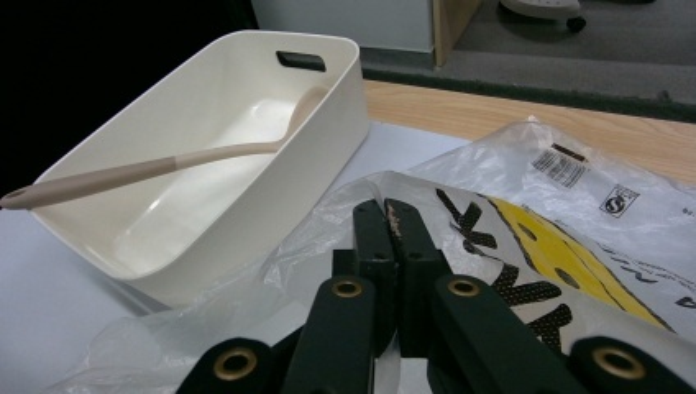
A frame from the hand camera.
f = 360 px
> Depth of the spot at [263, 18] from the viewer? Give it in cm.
Looks like 159.9 cm.
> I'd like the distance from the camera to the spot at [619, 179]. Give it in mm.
257 mm from the camera.
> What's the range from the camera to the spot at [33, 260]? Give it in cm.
About 37.9 cm.
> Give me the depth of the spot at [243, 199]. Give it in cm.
The camera is 23.3 cm from the spot at [243, 199].
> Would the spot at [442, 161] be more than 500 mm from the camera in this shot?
No.
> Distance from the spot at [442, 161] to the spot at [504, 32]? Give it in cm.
152.0 cm or so.
